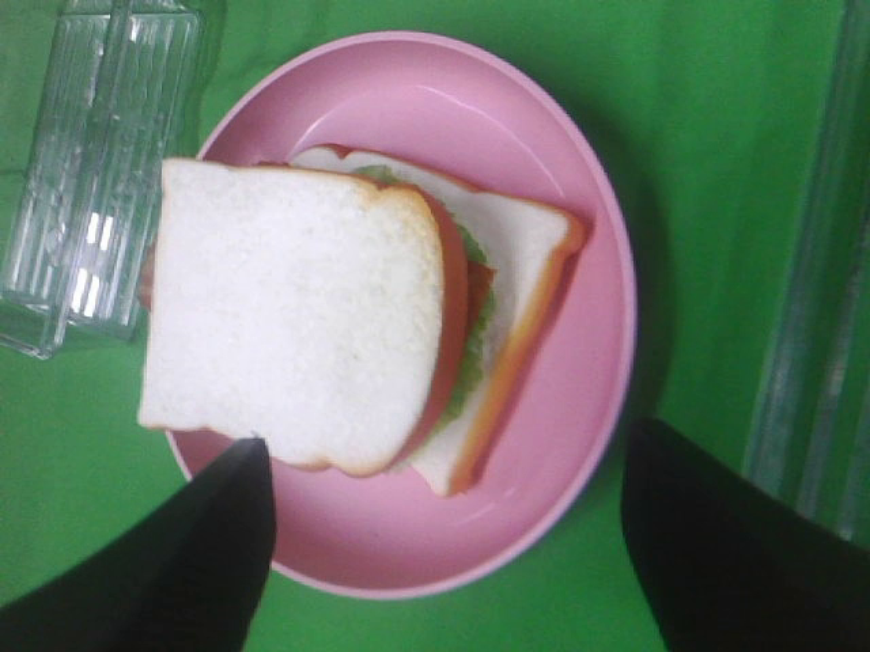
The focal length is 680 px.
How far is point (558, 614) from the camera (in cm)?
24.2
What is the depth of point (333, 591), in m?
0.248
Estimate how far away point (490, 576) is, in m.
0.254
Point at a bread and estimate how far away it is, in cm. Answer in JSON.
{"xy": [306, 329], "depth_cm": 23.5}
